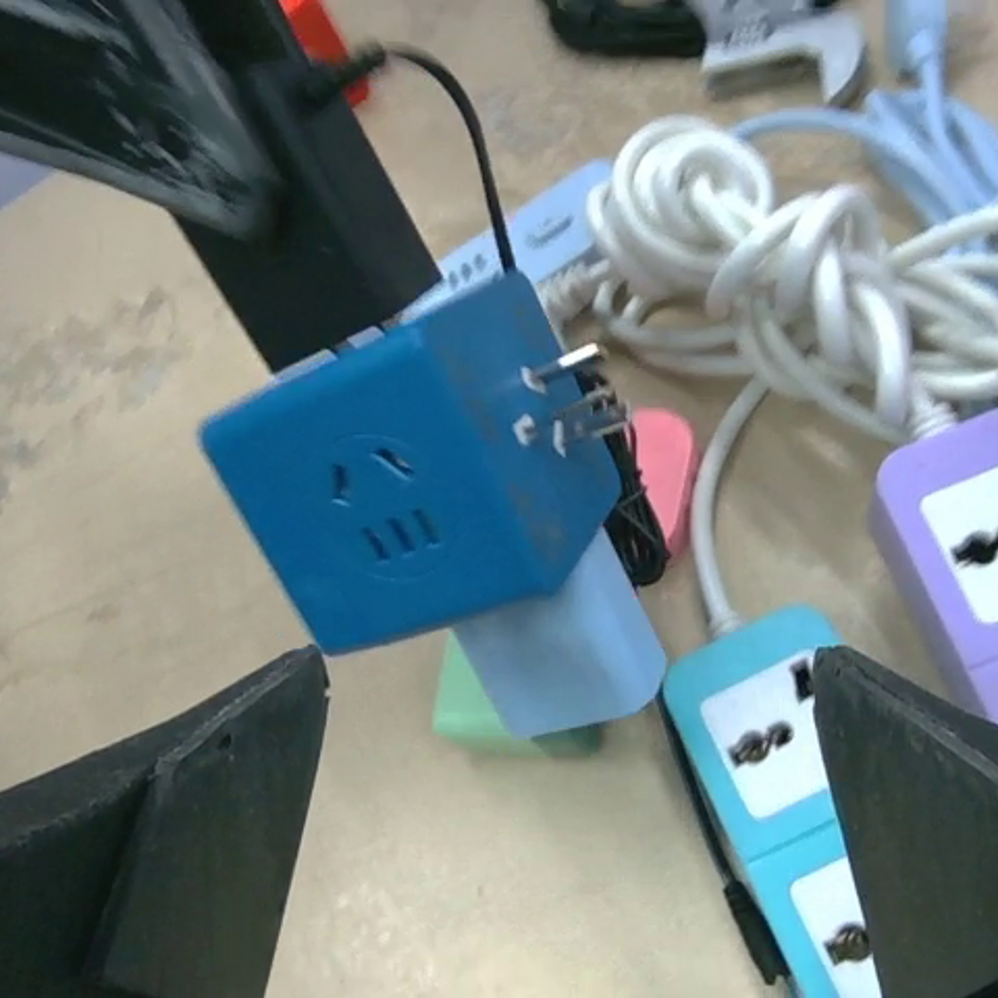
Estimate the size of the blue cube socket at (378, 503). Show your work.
Real size ≈ 7.4 cm
Edges: (267, 557), (586, 405)
Size in pixels = √((586 − 267)² + (557 − 405)²) = 353 px
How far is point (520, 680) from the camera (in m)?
0.213
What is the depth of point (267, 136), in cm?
15.7
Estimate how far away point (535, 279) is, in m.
0.340
